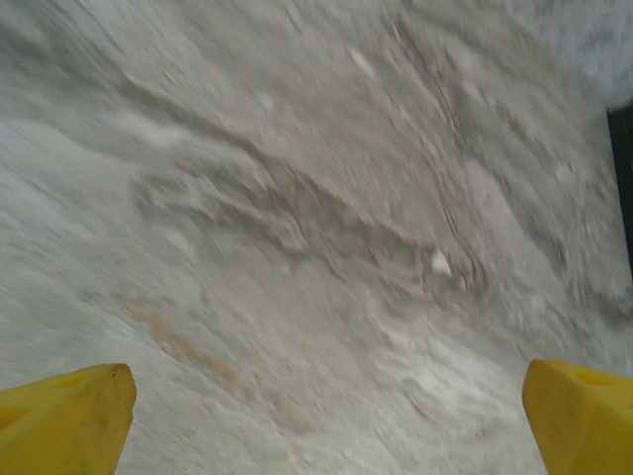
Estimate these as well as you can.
sensor-to-spot at (319,312) distance: 23.6 cm
sensor-to-spot at (608,237) distance: 49.9 cm
sensor-to-spot at (384,239) distance: 28.3 cm
sensor-to-spot at (179,328) distance: 19.1 cm
sensor-to-spot at (496,406) distance: 29.5 cm
sensor-to-spot at (245,431) distance: 19.4 cm
depth of the spot at (305,255): 24.2 cm
distance between the spot at (384,239) and the spot at (179,328): 15.4 cm
